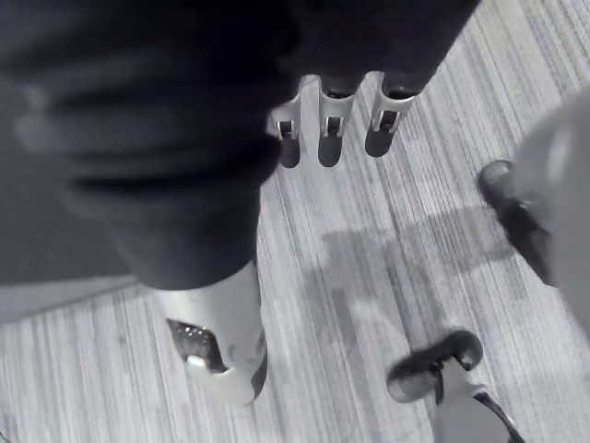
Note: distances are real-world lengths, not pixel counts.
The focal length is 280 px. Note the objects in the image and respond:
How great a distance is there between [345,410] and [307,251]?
0.356 meters

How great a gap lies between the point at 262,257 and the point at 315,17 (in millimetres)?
677

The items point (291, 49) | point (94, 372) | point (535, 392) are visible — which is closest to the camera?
point (291, 49)

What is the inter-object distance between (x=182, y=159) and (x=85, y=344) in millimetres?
1139

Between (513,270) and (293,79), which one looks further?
(513,270)

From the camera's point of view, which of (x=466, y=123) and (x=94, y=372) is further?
(x=94, y=372)

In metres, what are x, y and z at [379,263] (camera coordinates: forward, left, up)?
(0.609, -0.201, -0.071)

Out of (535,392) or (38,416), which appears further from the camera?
(38,416)

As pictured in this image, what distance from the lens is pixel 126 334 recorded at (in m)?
0.856

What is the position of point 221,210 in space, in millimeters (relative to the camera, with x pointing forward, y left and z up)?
(86, 21, 6)

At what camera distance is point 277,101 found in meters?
0.076

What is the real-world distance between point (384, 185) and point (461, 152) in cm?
16.2

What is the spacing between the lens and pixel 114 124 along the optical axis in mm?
92

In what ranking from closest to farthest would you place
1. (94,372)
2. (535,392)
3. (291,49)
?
1. (291,49)
2. (535,392)
3. (94,372)

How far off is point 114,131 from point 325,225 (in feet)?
1.953

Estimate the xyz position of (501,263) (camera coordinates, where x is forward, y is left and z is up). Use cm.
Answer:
(53.6, -41.5, -6.3)

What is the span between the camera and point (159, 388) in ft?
2.558

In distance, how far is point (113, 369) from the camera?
855 millimetres

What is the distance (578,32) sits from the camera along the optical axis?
0.526 meters

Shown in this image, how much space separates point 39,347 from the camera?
1.017 metres

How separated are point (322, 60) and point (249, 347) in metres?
0.176

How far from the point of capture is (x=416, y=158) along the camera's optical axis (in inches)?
24.11

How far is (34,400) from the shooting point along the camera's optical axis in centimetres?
98.5
